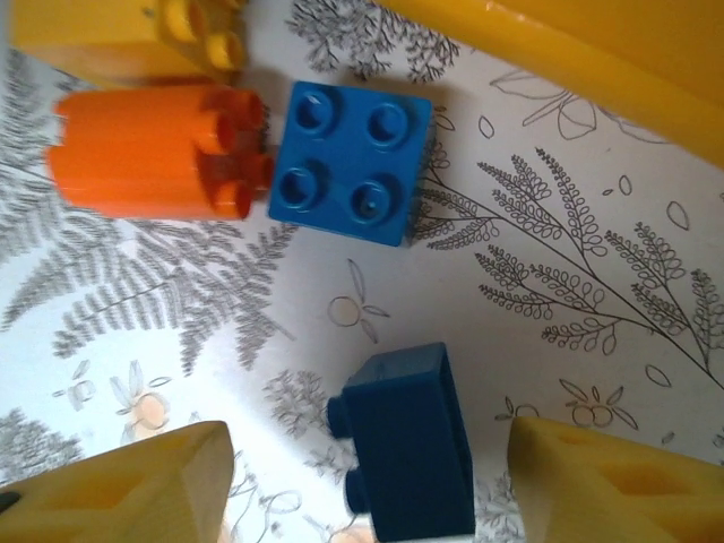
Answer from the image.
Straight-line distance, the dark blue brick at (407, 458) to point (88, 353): 4.2 inches.
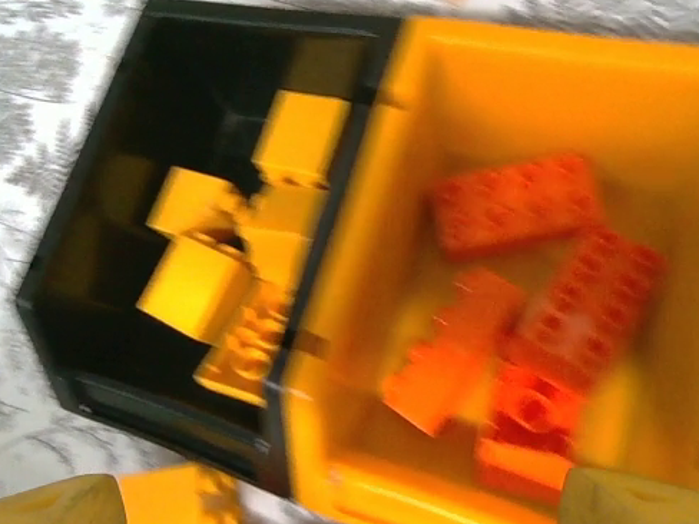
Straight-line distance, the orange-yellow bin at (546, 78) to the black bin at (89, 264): 7.6 inches.
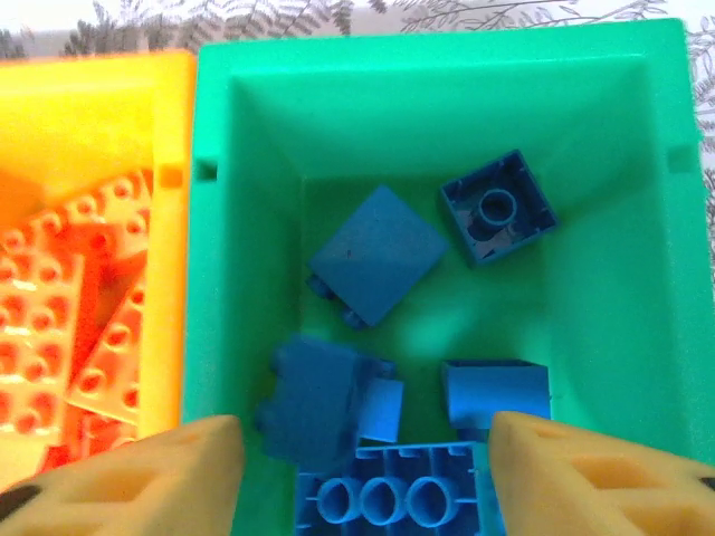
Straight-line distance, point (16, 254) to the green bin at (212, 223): 4.7 inches.
